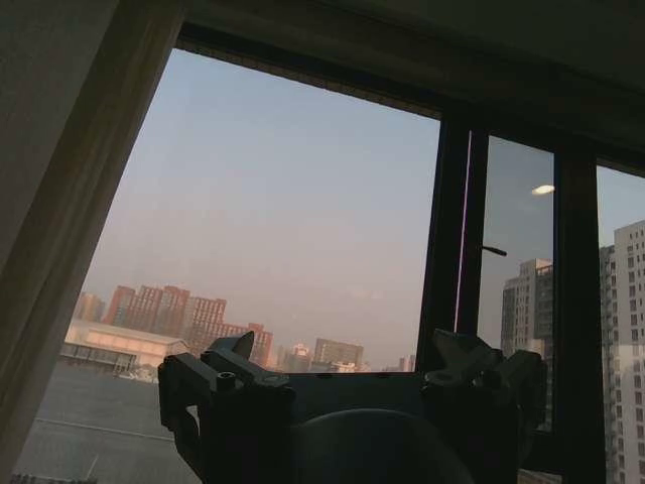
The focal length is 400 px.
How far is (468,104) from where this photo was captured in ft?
5.551

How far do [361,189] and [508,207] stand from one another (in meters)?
0.629

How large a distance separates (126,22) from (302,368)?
3.751 feet

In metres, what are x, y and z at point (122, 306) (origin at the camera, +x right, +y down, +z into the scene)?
(-0.652, 0.188, 1.269)

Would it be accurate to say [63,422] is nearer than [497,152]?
Yes

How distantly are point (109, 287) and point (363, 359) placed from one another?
0.874m

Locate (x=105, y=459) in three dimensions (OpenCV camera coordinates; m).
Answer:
(-0.641, 0.618, 1.144)

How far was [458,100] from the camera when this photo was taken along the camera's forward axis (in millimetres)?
1686

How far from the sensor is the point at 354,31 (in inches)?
61.10

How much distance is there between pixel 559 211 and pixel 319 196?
1020 millimetres

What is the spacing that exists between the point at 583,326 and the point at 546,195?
55.6cm

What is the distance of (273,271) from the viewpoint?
138.8cm

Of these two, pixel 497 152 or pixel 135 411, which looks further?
pixel 497 152

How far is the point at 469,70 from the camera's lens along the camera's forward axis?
1.588 metres

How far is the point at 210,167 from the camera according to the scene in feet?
4.766

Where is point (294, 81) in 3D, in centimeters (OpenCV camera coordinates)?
(-12.3, -68.9, 163.1)

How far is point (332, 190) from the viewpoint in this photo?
152.1cm

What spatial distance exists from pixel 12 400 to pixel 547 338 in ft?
5.468

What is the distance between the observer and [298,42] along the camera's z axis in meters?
1.574

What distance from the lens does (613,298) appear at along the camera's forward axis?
1.577 metres
